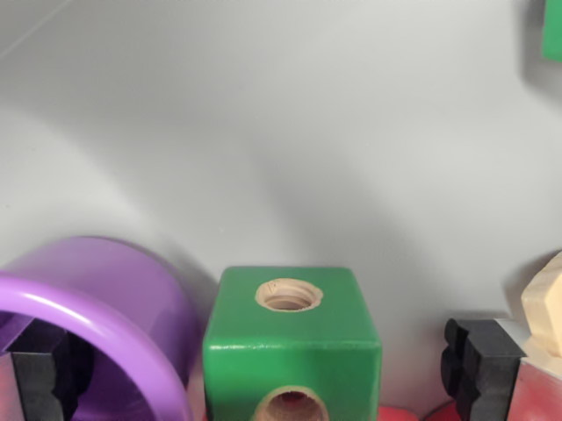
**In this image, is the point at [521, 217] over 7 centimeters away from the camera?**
Yes.

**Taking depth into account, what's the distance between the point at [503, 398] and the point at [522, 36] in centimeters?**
7.5 centimeters.

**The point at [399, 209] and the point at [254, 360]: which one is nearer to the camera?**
The point at [254, 360].

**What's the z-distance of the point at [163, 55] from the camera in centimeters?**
9.1 centimeters.

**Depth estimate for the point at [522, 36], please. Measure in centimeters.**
9.2 centimeters.

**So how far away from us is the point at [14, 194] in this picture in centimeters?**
9.8 centimeters.

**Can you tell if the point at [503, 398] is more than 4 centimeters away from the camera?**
Yes.

